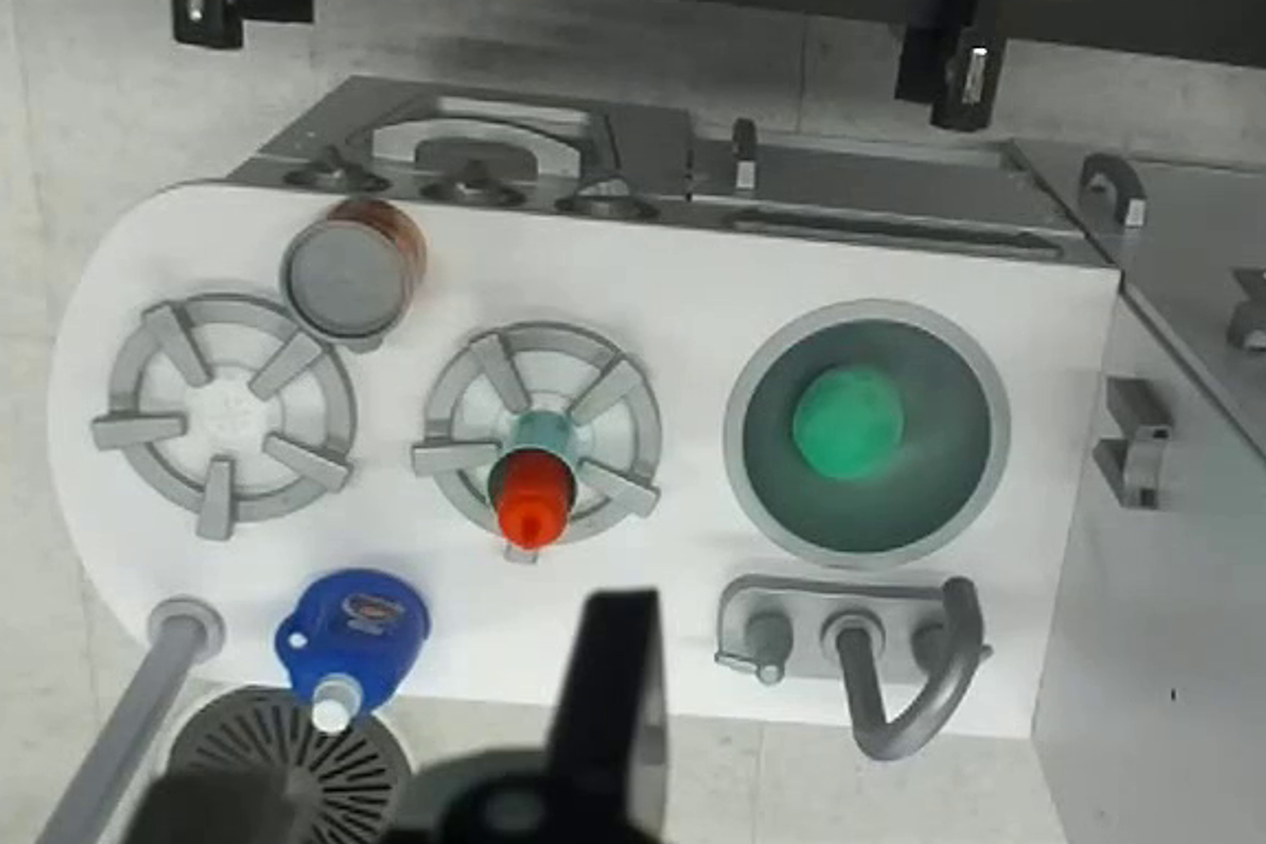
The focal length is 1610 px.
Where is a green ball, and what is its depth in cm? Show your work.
Pixel: (853, 414)
Edge pixels: (792, 423), (904, 423)
Span in pixels = 904 - 792 = 112 px
Physical span ≈ 6.5 cm
Depth = focal length × physical span / span in pixels = 1610 × 6.5 / 112 = 93.4 cm
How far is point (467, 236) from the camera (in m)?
0.879
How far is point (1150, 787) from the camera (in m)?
0.813
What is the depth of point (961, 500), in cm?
94.6
